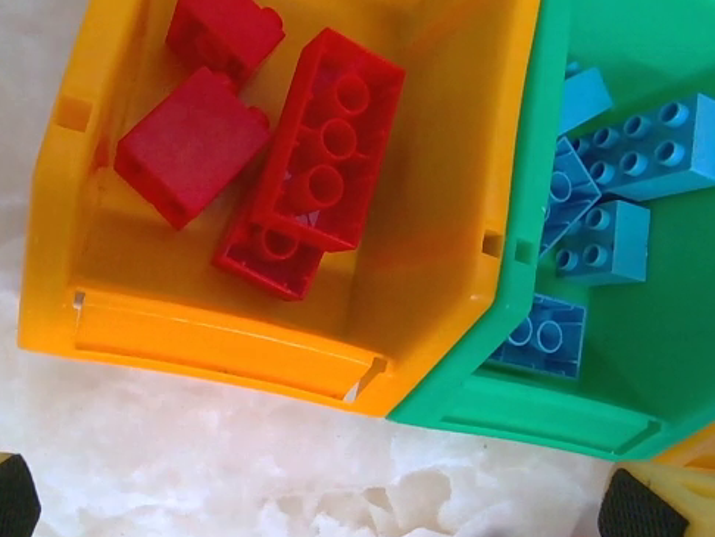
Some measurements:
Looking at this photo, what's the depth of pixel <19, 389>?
7.1 inches

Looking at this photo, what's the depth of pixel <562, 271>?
10.7 inches

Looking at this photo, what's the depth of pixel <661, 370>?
9.5 inches

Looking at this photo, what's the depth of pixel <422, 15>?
9.3 inches

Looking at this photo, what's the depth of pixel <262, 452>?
8.4 inches

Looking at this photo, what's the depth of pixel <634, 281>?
10.1 inches

